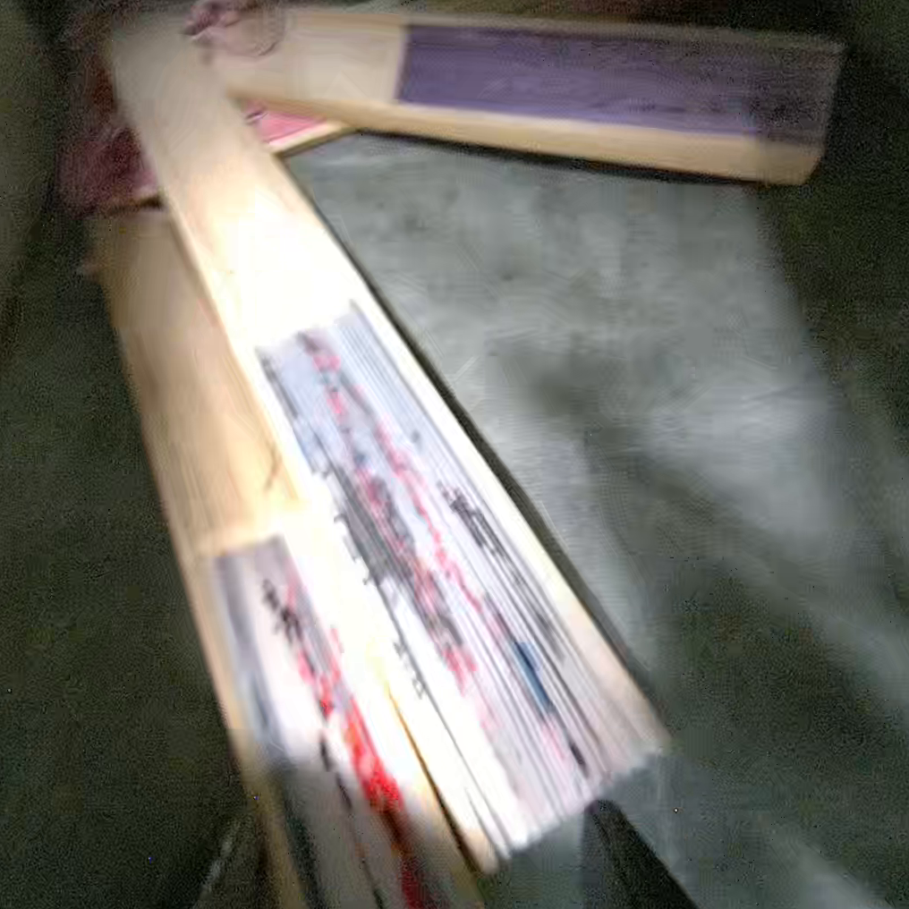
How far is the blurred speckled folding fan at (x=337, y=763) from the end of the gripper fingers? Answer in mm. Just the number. 14
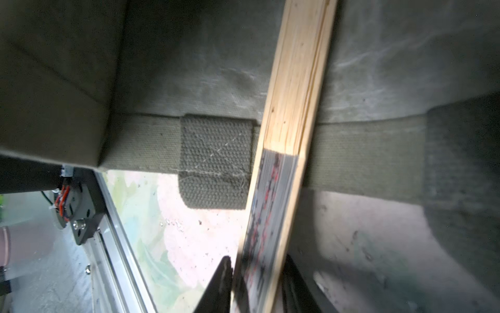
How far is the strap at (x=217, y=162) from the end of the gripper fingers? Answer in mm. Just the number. 54
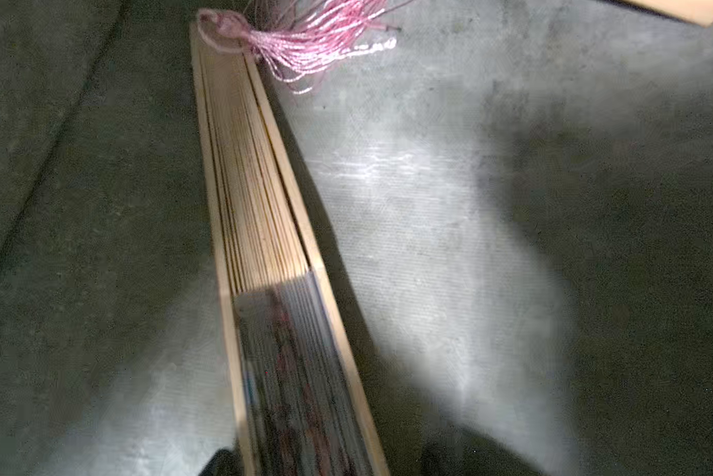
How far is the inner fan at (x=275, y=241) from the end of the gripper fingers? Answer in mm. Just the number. 58
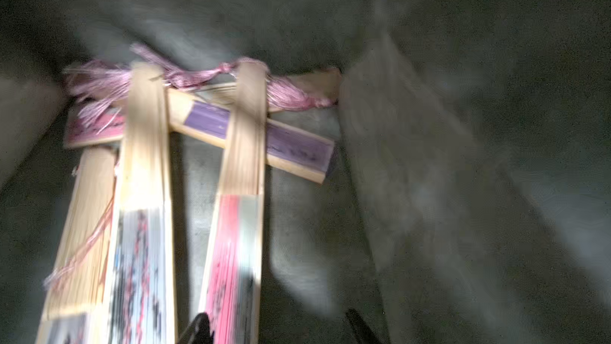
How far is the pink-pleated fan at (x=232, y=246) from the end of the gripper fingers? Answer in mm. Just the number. 67
